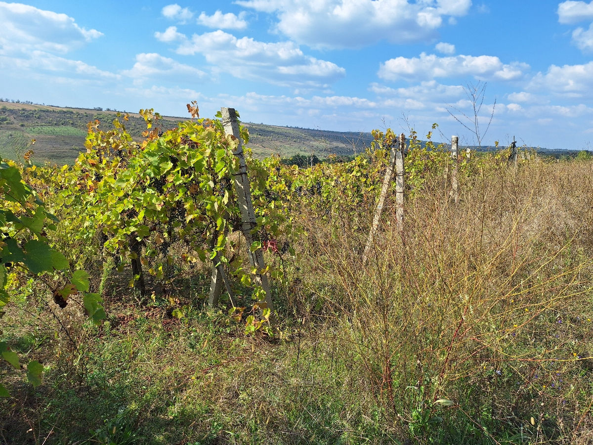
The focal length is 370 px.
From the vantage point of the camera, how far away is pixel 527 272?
402 centimetres

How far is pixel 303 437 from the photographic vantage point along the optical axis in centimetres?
207

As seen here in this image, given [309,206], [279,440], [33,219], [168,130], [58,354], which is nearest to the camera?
[33,219]

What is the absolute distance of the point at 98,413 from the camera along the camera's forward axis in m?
2.30

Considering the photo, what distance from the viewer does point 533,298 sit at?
10.7 ft

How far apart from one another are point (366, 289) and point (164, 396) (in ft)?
5.14

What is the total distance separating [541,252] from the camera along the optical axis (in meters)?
4.56

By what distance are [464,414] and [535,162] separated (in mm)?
10097

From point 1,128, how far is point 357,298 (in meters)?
50.5

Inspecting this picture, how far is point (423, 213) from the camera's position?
2891 mm

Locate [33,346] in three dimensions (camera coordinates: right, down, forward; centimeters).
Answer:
(-212, 100, 299)

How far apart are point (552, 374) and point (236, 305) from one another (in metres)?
2.74

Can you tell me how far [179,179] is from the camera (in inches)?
129

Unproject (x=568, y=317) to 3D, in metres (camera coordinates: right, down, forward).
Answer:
(2.52, 0.88, 3.44)

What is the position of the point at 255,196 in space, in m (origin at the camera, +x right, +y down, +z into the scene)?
(-0.43, -0.27, 3.90)

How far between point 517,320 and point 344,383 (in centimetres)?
170

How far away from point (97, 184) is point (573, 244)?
20.3 ft

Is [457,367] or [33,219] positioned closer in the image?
[33,219]

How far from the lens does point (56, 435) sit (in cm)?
212

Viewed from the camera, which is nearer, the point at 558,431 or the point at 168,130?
the point at 558,431

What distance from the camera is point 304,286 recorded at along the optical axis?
13.4ft

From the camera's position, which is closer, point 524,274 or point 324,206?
point 524,274

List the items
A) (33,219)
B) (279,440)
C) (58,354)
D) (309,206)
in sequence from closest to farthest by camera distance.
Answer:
(33,219) → (279,440) → (58,354) → (309,206)
